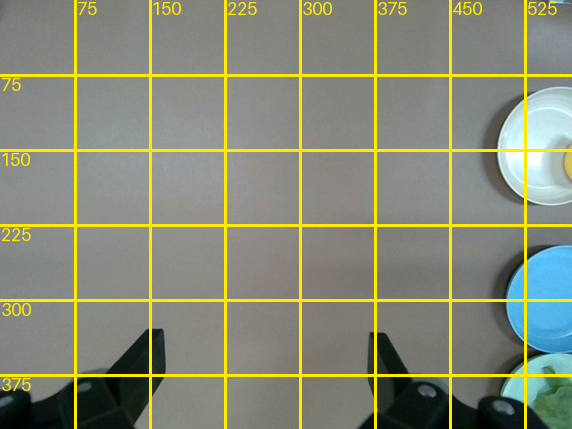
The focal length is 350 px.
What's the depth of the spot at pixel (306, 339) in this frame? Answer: I'd estimate 0.640 m.
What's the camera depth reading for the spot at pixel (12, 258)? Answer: The depth is 0.620 m.
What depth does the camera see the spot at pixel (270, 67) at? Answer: I'd say 0.586 m.
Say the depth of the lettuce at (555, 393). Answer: Approximately 0.641 m.
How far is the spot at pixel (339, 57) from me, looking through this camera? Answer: The spot at pixel (339, 57) sits about 0.585 m away.
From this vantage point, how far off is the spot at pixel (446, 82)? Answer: Around 0.592 m.
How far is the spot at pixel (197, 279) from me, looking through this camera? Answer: Looks like 0.626 m.
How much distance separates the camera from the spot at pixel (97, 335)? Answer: 0.636 m or so.
